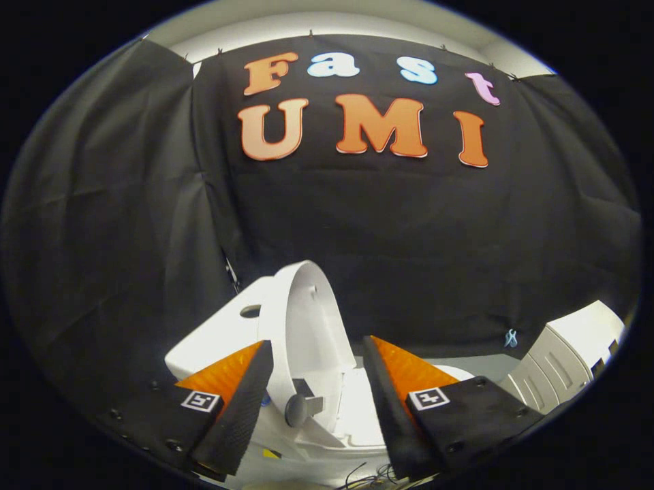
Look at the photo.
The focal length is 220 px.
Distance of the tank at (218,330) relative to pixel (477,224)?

approx 111.2 cm

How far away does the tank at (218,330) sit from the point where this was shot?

Close to 30.6 cm.

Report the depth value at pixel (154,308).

Approximately 71.1 cm.

